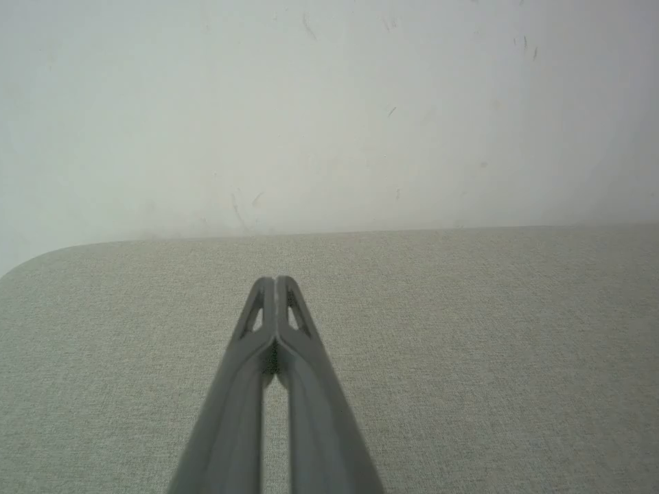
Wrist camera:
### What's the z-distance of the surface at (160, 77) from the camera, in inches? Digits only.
17.0

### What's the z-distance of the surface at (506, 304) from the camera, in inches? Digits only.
12.8

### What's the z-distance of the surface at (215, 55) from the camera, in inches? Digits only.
16.8

